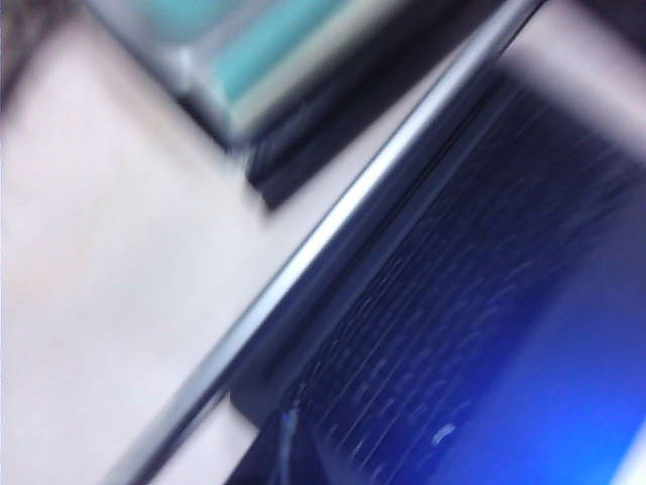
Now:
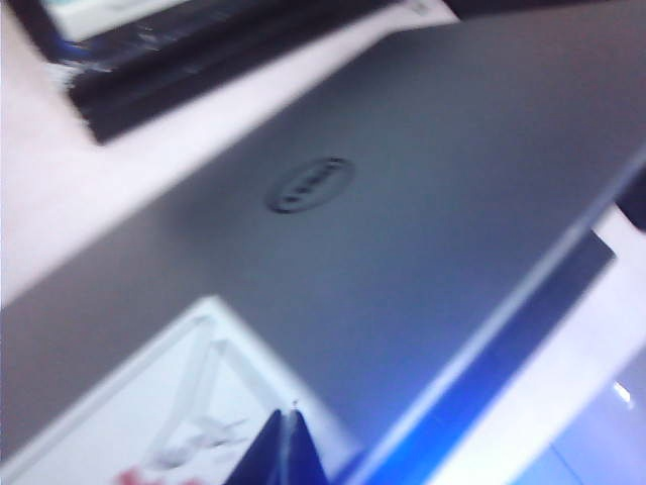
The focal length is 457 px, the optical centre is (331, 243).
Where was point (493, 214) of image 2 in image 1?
out of view
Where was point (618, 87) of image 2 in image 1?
out of view
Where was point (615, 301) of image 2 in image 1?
out of view
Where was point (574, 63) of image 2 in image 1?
out of view
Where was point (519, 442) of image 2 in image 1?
out of view
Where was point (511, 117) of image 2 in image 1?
out of view
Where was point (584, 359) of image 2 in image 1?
out of view
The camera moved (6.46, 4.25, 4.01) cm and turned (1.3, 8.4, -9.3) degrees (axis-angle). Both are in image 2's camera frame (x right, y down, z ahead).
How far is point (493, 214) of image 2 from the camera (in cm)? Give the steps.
Same point in image 1: out of view, so can't triangulate
Depth by eye ≈ 12.1 cm
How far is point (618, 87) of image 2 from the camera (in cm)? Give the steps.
Same point in image 1: out of view, so can't triangulate
Depth by eye ≈ 14.5 cm
